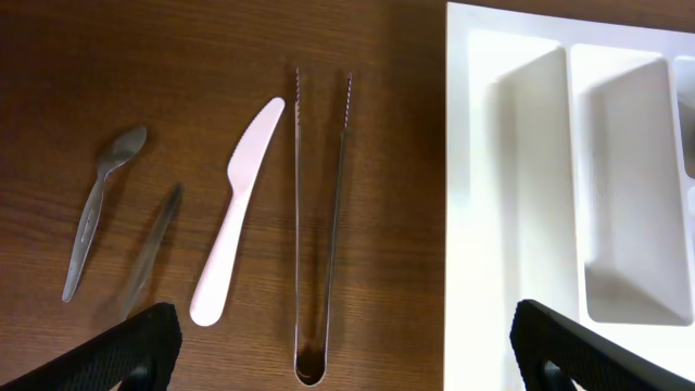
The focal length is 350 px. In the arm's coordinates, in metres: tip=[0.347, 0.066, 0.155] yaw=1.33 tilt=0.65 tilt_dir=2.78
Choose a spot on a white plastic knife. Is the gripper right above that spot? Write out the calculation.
White plastic knife: at (234, 229)
Going straight down, the gripper lands at: (325, 285)
Error right in the image ≈ -0.066 m
Error up in the image ≈ 0.037 m
Image right, in the arm's axes = (cos(yaw), sin(yaw)) = (cos(1.33), sin(1.33)) = (0.238, 0.971)
Image up, in the arm's axes = (-sin(yaw), cos(yaw)) = (-0.971, 0.238)
Move = error right × image right + error up × image up = -0.066 × (0.238, 0.971) + 0.037 × (-0.971, 0.238) = (-0.052, -0.055) m
Target = tip + move = (0.347, 0.066) + (-0.052, -0.055) = (0.295, 0.011) m
Length of the move = √((-0.052)² + (-0.055)²) = 0.076 m
Lined up (within 0.02 m)? 0.076 ≥ 0.02, so no
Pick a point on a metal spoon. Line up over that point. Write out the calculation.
Metal spoon: at (96, 204)
Going straight down, the gripper lands at: (325, 285)
Error right in the image ≈ -0.162 m
Error up in the image ≈ 0.053 m
Image right, in the arm's axes = (cos(yaw), sin(yaw)) = (cos(1.33), sin(1.33)) = (0.238, 0.971)
Image up, in the arm's axes = (-sin(yaw), cos(yaw)) = (-0.971, 0.238)
Move = error right × image right + error up × image up = -0.162 × (0.238, 0.971) + 0.053 × (-0.971, 0.238) = (-0.090, -0.145) m
Target = tip + move = (0.347, 0.066) + (-0.090, -0.145) = (0.257, -0.079) m
Length of the move = √((-0.090)² + (-0.145)²) = 0.171 m
Lined up to begin with (within 0.02 m)? 0.171 ≥ 0.02, so no
